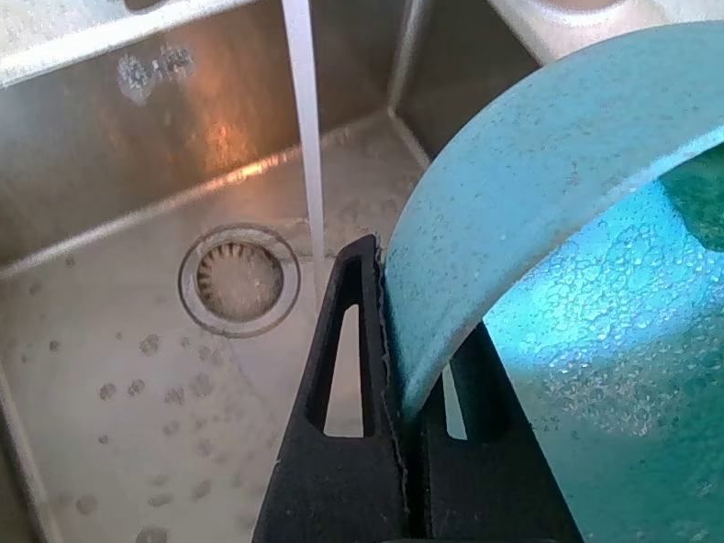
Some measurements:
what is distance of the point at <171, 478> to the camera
Roughly 0.494 meters.
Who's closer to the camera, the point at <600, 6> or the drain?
The point at <600, 6>, it seems.
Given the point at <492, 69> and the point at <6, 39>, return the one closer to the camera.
The point at <6, 39>, by the look of it.
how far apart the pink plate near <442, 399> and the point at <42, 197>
I can't find the pink plate in this picture.
